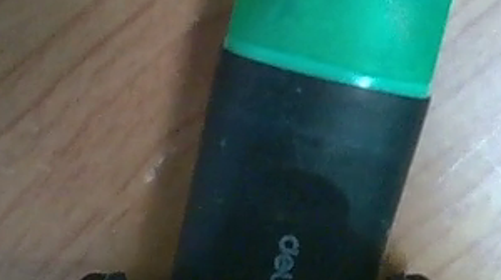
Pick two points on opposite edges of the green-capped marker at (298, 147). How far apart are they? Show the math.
Actual size ≈ 2.7 cm
Edge pixels: (204, 124), (407, 174)
Size in the image = sqrt((407 - 204)^2 + (174 - 124)^2) = 209 px
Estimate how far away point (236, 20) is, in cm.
8.4
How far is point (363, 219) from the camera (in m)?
0.082
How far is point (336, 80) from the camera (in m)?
0.077
